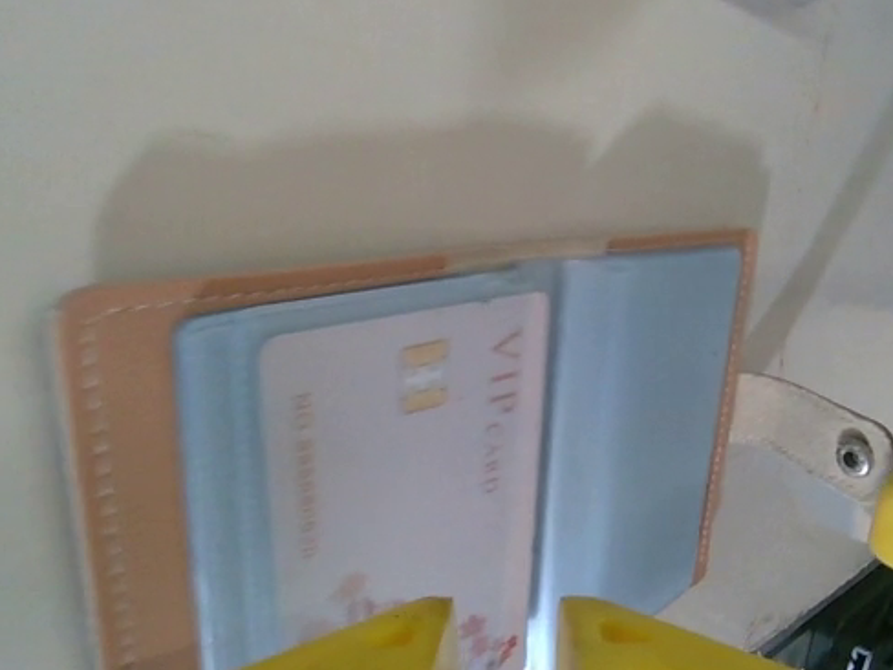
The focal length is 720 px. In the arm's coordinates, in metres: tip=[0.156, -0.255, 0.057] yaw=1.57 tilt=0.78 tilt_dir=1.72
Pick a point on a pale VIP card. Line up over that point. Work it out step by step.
Pale VIP card: at (403, 476)
Going straight down, the gripper lands at: (371, 540)
Error right in the picture ≈ 0.007 m
Error up in the picture ≈ 0.009 m
Picture right, in the arm's axes = (cos(yaw), sin(yaw)) = (cos(1.57), sin(1.57)) = (0.001, 1.000)
Picture up, in the arm's axes = (-sin(yaw), cos(yaw)) = (-1.000, 0.001)
Move = error right × picture right + error up × picture up = 0.007 × (0.001, 1.000) + 0.009 × (-1.000, 0.001) = (-0.009, 0.007) m
Goal = tip + move = (0.156, -0.255) + (-0.009, 0.007) = (0.147, -0.248) m
Distance to move = √((-0.009)² + 0.007²) = 0.011 m
Already lined up (within 0.02 m)? 0.011 < 0.02, so yes
